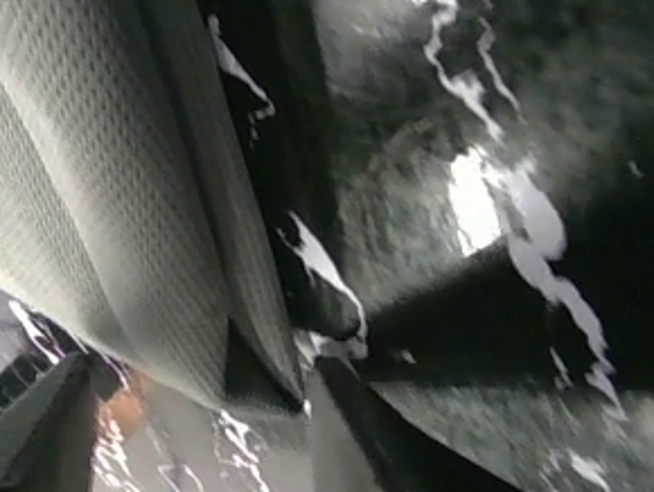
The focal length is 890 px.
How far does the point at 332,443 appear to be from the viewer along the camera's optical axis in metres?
0.116

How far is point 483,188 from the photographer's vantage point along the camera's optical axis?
9.5 cm

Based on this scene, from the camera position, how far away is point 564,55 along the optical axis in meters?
0.077

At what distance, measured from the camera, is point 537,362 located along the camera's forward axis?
4.36 inches

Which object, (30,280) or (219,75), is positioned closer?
(219,75)

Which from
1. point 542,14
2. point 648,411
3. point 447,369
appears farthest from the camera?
point 447,369

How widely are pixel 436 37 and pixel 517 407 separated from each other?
57 mm

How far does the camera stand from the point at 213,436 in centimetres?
22.6

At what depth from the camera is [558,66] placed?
0.078 m

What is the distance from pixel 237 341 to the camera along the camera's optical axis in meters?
0.133

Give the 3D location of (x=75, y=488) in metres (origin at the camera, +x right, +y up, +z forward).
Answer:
(-0.034, -0.033, 0.117)

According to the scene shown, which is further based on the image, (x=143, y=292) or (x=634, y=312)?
(x=143, y=292)

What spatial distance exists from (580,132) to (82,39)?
0.158 feet

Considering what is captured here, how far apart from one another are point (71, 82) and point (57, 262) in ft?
0.141

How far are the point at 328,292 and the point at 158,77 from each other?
0.049m

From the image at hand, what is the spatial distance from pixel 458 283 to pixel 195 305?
3.5cm

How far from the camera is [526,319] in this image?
106mm

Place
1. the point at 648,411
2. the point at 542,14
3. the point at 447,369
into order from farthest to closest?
the point at 447,369 → the point at 648,411 → the point at 542,14

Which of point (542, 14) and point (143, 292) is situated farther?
point (143, 292)

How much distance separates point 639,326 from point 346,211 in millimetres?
38

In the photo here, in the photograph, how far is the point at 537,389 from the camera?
0.115m

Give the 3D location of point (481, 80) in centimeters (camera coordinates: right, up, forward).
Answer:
(1.4, 1.5, 8.5)

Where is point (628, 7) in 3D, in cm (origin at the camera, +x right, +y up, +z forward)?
(2.3, 1.8, 7.0)
